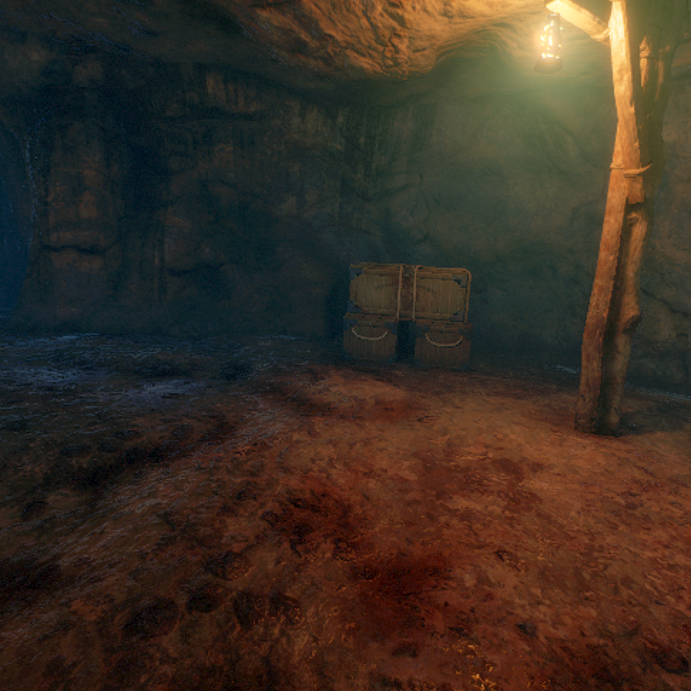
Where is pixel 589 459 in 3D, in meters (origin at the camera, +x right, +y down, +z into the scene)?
(2.30, 1.07, 4.10)

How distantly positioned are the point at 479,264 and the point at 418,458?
25.4ft

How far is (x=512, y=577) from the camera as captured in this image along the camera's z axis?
2.52 m

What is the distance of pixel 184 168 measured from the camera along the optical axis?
1030cm

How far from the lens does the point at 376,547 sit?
2.79 m

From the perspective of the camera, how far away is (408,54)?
19.1ft

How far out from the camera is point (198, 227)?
10334mm

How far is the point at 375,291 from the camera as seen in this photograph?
791 centimetres

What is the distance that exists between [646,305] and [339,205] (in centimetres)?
730

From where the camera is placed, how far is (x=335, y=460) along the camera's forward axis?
3.89m

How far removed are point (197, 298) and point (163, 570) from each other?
9013 mm

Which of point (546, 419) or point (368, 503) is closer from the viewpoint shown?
point (368, 503)

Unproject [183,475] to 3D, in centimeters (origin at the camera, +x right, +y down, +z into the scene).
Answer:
(-118, 95, 351)

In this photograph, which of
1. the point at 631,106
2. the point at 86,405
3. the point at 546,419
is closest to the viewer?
the point at 631,106

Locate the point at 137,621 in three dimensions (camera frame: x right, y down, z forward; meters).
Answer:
(-0.90, 1.21, 2.11)

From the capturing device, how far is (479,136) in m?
9.69

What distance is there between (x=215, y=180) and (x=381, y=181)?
3.86 metres

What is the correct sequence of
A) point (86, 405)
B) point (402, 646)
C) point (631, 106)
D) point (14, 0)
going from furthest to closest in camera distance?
point (14, 0)
point (86, 405)
point (631, 106)
point (402, 646)

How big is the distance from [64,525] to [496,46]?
7.13 meters

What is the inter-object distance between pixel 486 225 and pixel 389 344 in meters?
4.56

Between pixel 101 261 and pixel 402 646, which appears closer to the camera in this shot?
pixel 402 646

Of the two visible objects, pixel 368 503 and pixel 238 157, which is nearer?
pixel 368 503

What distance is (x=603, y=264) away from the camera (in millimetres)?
4635
